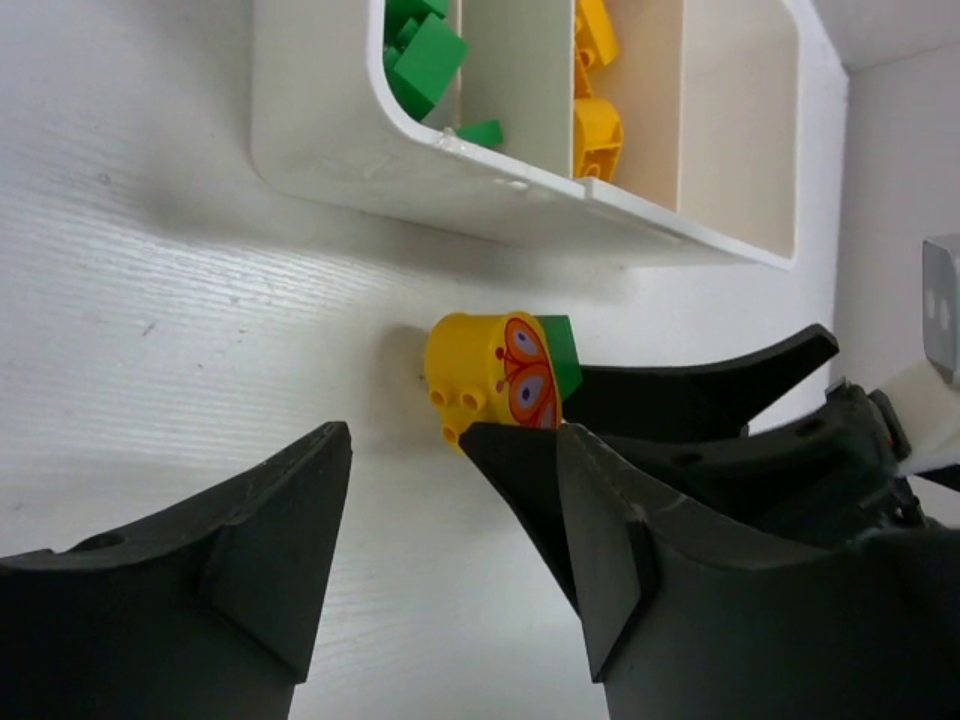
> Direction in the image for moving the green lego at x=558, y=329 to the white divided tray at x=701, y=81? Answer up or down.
up
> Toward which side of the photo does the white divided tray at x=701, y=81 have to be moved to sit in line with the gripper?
left
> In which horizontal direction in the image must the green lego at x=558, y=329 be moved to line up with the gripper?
left
